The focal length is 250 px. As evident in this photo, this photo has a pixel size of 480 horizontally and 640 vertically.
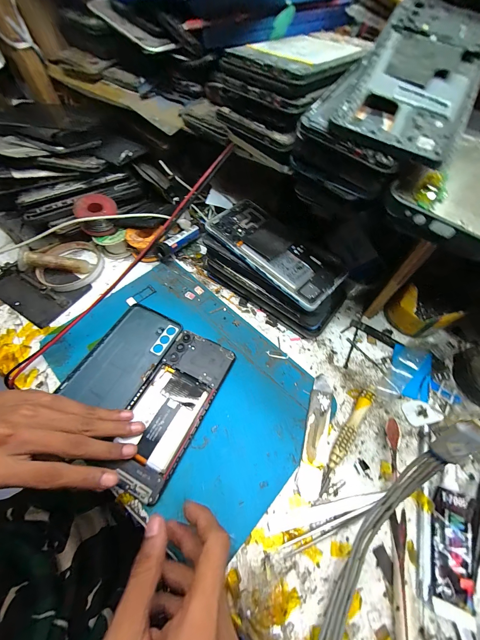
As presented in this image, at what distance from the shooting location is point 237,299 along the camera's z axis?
33.9 cm

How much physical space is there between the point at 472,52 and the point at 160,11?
303mm

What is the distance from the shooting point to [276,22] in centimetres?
19.8

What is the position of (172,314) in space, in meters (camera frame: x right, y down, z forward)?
(-0.086, -0.007, 0.325)

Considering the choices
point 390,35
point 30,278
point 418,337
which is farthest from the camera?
point 30,278

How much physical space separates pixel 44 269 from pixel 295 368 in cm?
36.5

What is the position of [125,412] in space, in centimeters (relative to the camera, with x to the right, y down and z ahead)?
(-11.2, 9.0, 24.7)

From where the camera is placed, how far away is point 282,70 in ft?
0.564

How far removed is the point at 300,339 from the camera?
30.9 centimetres

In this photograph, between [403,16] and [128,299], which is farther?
[128,299]

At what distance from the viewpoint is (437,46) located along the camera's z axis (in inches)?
6.91

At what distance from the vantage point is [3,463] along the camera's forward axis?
0.572 feet

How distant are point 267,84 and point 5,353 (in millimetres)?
376

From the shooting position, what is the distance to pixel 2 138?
346 mm

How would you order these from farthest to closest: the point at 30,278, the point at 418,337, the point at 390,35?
the point at 30,278
the point at 418,337
the point at 390,35

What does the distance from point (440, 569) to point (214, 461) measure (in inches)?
7.78

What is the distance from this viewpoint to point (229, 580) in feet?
0.650

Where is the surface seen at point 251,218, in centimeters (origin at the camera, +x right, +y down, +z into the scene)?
(1.3, -12.3, 30.5)

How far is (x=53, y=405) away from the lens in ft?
0.708

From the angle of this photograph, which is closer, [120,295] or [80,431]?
[80,431]

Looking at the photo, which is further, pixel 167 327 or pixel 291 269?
pixel 167 327

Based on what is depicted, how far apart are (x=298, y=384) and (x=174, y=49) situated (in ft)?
1.296

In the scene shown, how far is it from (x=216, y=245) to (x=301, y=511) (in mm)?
277
